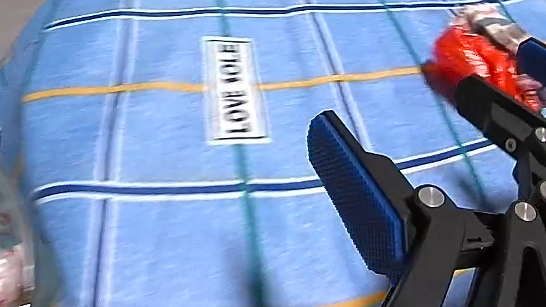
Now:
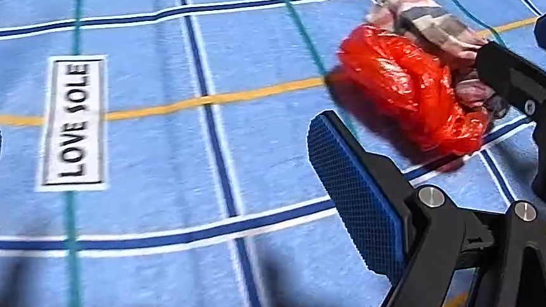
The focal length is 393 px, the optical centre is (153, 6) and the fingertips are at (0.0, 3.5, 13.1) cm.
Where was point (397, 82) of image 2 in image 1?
[478, 68]
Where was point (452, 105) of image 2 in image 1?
[515, 90]
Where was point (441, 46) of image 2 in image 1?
[506, 46]
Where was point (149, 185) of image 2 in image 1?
[301, 141]
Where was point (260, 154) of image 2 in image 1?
[381, 120]
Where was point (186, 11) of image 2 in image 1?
[310, 9]
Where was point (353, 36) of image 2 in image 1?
[445, 34]
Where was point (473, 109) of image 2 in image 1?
[529, 96]
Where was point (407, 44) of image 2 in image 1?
[484, 42]
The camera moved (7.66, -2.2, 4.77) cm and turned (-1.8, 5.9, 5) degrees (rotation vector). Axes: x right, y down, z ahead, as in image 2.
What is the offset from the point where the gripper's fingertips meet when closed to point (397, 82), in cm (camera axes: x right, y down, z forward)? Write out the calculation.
In image 1: (478, 68)
Lens distortion: large, but it mostly cancels out here
Corrected for the turn = (478, 68) rotated by (1.8, -5.9, -5) degrees = (417, 27)
Disparity in y = 27 - 82 = -55 px
Pixels from centre = 27 - 6 = 21 px
Depth = (focal length * move down - pixels from centre * move ahead) / disparity = (393 * (-2.2) - 21 * 4.77) / (-55) = (-864.6 - 100.17) / (-55) = -964.77 / (-55) = 17.5 cm
Right of the camera: about 12.9 cm
Down from the camera: about 4.0 cm
From the fingertips = (right, down, depth) - fingertips = (12.9, 4.0, 17.5) - (0.0, 3.5, 13.1) = (12.9, 0.5, 4.4) cm
Would closing now pinch that exact spot? no
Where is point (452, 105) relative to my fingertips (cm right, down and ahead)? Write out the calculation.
In image 1: (515, 90)
Lens distortion: too large to triangulate
Depth: about 15.3 cm
Right of the camera: about 15.4 cm
Down from the camera: about 5.1 cm
From the fingertips = (right, down, depth) - fingertips = (15.4, 5.1, 15.3) - (0.0, 3.5, 13.1) = (15.4, 1.6, 2.2) cm
Would closing now pinch that exact spot? no
